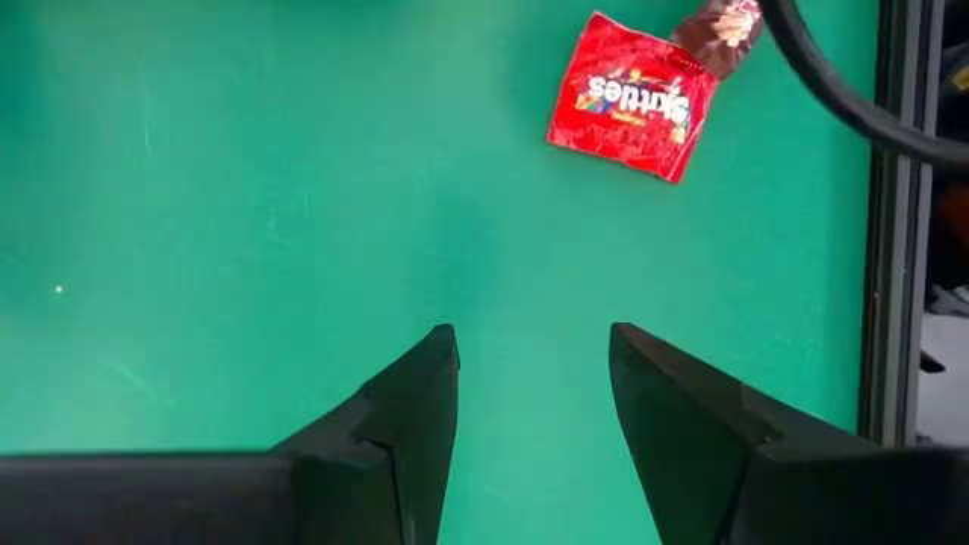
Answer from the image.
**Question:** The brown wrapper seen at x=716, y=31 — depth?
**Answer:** 26.1 cm.

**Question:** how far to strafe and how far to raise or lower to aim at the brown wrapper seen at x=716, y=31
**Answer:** 11.5 cm right / 8.4 cm up.

